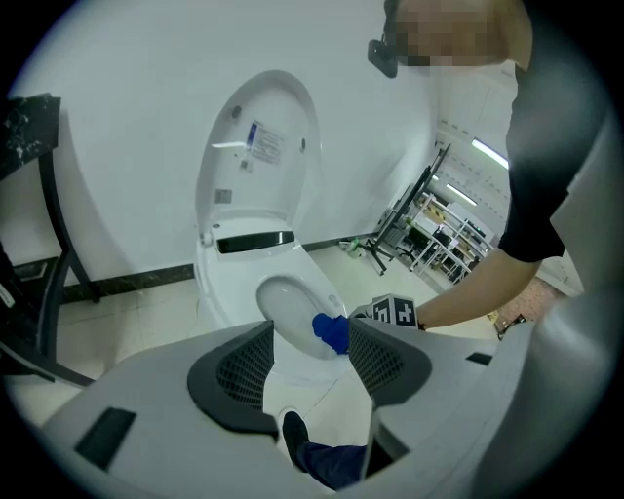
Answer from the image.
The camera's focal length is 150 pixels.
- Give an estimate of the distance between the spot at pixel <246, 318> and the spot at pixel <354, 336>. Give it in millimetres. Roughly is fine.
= 313
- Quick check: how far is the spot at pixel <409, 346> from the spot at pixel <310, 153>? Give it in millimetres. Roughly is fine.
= 613
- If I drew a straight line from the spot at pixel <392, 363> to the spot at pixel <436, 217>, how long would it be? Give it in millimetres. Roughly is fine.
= 3402
